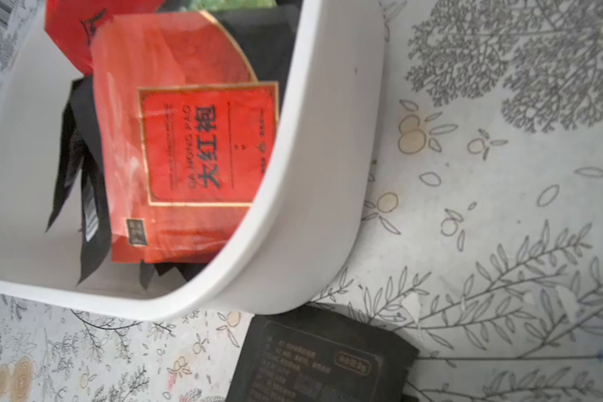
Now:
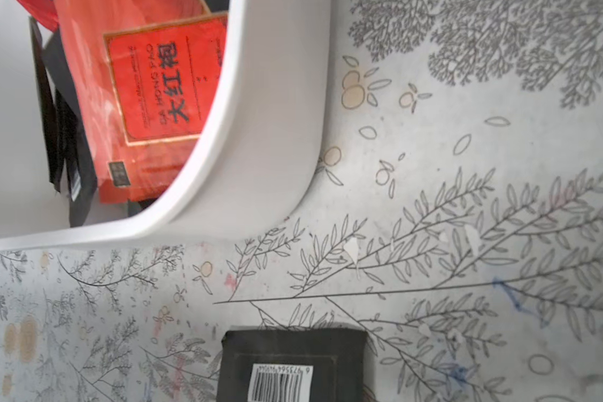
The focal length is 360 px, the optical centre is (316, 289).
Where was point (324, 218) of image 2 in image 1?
[377, 269]
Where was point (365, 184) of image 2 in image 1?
[427, 234]
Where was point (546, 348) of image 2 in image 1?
out of view
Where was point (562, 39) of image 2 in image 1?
out of view
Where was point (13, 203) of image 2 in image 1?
[24, 237]
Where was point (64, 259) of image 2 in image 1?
hidden
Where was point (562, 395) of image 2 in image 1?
out of view
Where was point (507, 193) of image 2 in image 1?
out of view
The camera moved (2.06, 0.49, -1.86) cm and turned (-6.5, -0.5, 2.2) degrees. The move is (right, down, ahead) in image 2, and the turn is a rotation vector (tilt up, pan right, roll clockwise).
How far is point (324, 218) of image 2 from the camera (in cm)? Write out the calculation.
Match in image 1: (377, 269)
Lens distortion: small
With the camera's turn undone = (377, 269) rotated by (6.5, 0.5, -2.2) degrees = (379, 225)
Shift in x = 379 - 324 = 55 px
Pixels from centre = 379 - 316 = 63 px
Depth = (focal length × move right - pixels from centre × move ahead) / shift = (360 × 2.06 - 63 × (-1.86)) / 55 = (741.6 - (-117.18)) / 55 = 858.78 / 55 = 15.6 cm
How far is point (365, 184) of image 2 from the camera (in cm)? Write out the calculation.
Match in image 1: (427, 234)
Lens distortion: small, but non-square pixels can throw off triangulation
Depth ≈ 14.6 cm
